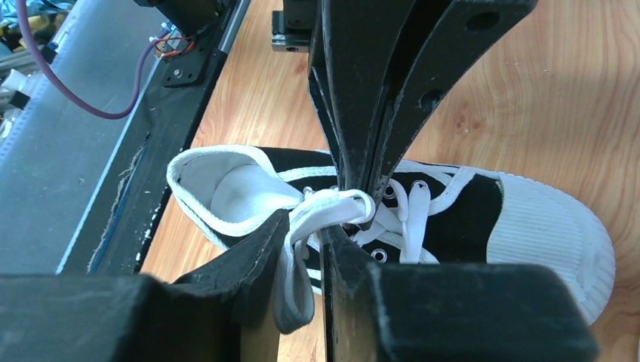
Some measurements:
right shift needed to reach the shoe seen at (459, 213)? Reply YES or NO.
YES
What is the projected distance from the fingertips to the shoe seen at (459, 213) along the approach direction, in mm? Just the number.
10
